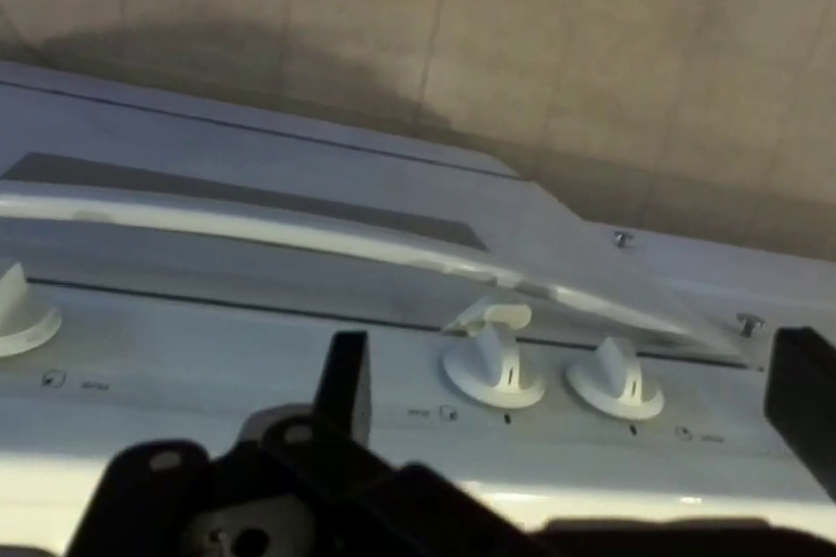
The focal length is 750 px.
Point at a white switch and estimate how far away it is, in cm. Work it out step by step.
Position in the image: (605, 377)
Edge pixels: (593, 354), (638, 419)
Size in pixels = sqrt((638 - 593)**2 + (419 - 354)**2) = 79 px
True size ~ 4.6 cm
Distance = focal length * true size / size in pixels = 750 * 4.6 / 79 = 43.7 cm
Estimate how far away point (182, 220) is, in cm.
43.8
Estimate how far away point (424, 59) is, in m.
1.234
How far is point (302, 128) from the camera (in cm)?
101.5
